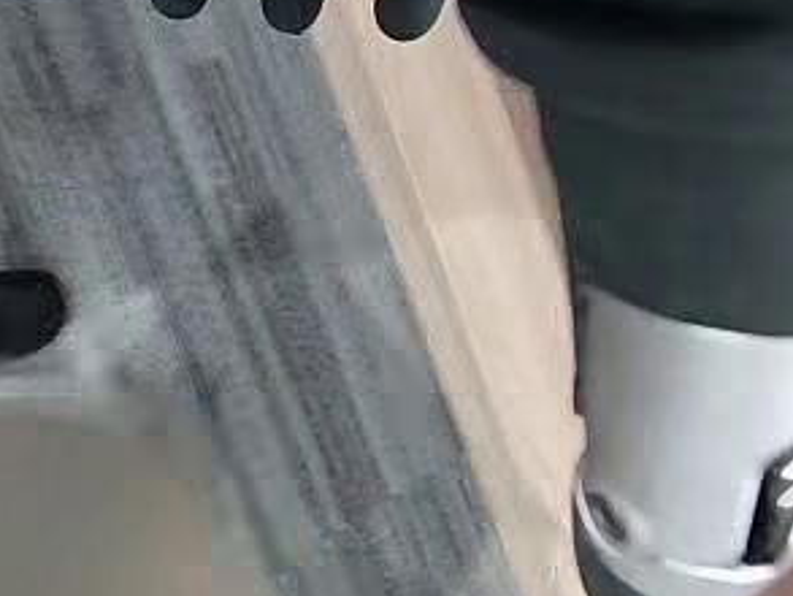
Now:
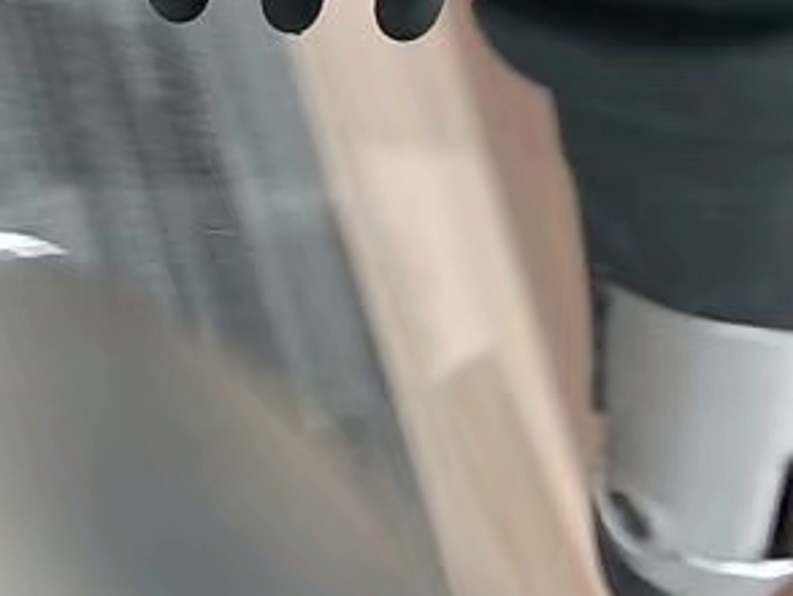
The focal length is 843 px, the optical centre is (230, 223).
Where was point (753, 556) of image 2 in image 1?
on the gripper
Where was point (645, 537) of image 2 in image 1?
on the gripper
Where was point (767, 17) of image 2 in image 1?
on the gripper
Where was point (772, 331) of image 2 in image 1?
on the gripper
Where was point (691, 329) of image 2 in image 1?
on the gripper
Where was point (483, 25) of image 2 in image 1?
on the gripper
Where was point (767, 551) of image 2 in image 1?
on the gripper
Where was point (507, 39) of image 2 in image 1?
on the gripper
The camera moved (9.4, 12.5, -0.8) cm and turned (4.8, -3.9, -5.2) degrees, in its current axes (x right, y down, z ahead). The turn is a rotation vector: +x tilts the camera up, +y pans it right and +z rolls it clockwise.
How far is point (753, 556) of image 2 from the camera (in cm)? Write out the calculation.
In image 1: it moves with the camera, so can't triangulate
Depth by eye ≈ 8.5 cm
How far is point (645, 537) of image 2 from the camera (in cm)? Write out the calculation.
In image 1: it moves with the camera, so can't triangulate
Depth by eye ≈ 8.9 cm
